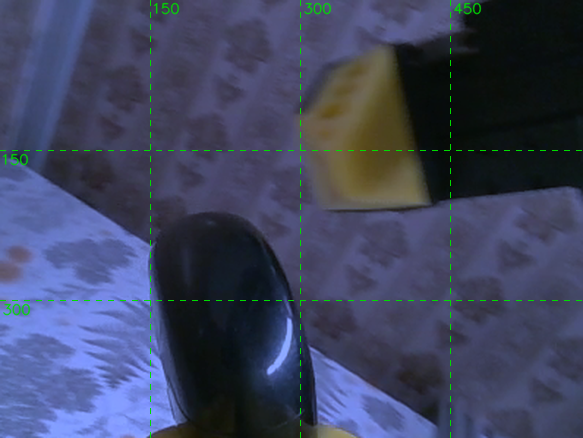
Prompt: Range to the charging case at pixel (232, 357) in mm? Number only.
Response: 73

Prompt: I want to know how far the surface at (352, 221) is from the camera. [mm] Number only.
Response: 773

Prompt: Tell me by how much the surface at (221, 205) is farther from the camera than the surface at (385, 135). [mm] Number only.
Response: 627

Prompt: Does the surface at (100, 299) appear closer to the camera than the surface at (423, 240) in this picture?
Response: Yes

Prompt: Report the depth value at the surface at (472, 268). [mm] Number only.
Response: 747

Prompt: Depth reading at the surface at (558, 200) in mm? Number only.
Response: 698

